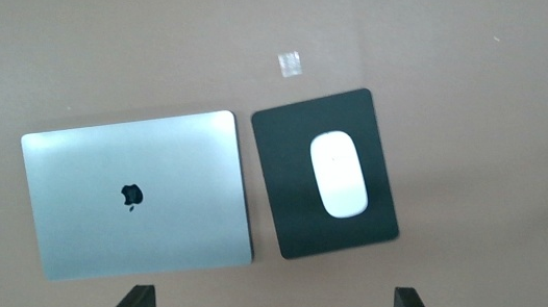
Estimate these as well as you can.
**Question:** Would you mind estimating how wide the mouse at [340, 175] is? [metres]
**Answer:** From the image, the width of the mouse at [340, 175] is estimated at 0.062 m.

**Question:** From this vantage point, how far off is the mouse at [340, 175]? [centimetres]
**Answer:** In camera coordinates, the mouse at [340, 175] has a depth of 53.8 cm.

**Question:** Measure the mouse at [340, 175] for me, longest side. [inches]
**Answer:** Physically, the mouse at [340, 175] is about 4.6 in in length.

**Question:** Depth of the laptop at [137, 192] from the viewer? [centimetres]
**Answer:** Seen from the camera, the laptop at [137, 192] lies at a depth of 55.1 cm.

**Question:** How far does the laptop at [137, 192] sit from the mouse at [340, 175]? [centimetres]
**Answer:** Taking depth into account, the mouse at [340, 175] and the laptop at [137, 192] are 27.8 cm apart.

